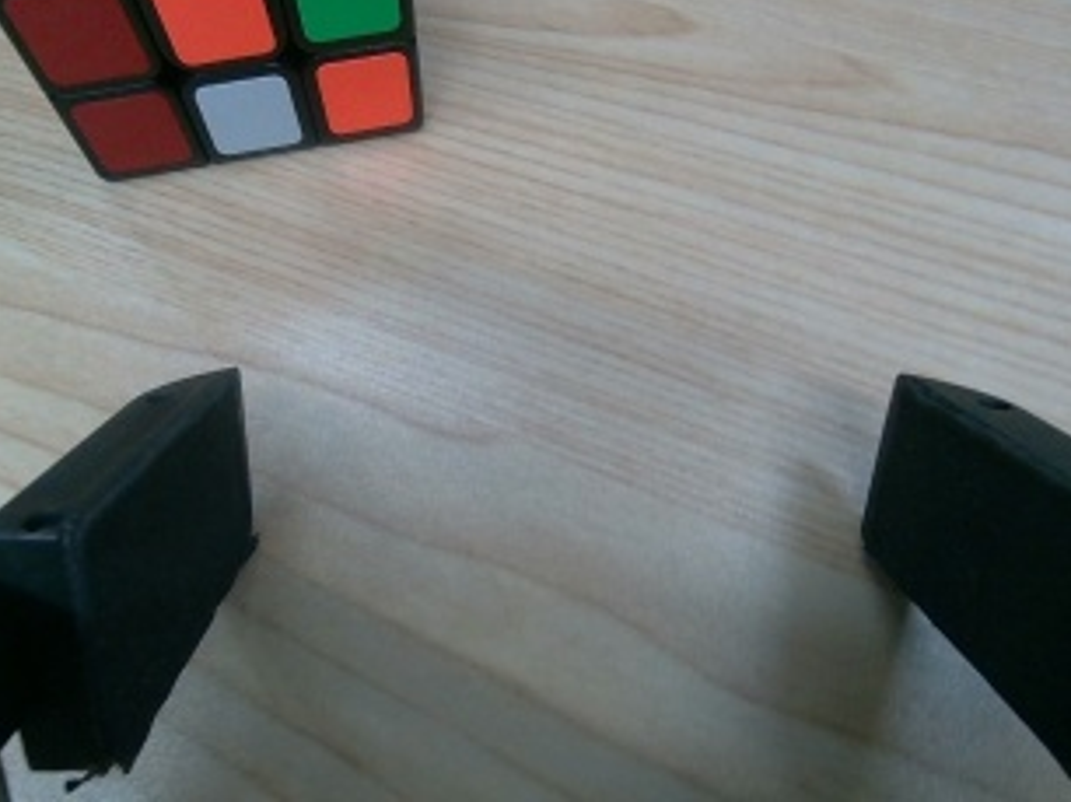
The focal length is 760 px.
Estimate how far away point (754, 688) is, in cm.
9.1
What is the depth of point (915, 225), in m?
0.123
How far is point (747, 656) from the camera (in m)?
0.093
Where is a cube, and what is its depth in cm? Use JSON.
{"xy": [215, 54], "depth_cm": 11.0}
